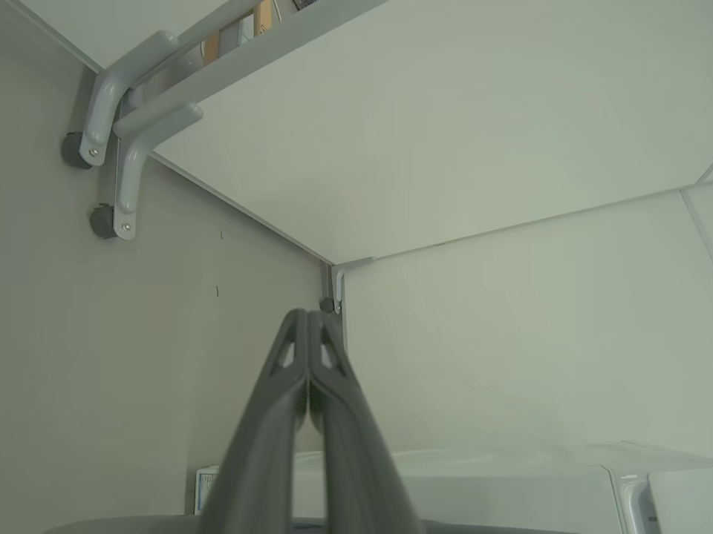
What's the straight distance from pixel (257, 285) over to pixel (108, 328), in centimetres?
Best guess: 46.6cm.
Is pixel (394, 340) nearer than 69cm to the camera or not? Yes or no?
No.
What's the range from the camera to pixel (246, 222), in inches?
The camera is 41.4in from pixel (246, 222).
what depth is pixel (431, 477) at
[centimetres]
I'd say 50.8cm.
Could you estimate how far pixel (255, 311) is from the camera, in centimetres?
Roughly 98.2cm.
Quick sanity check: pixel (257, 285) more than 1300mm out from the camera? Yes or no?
No.
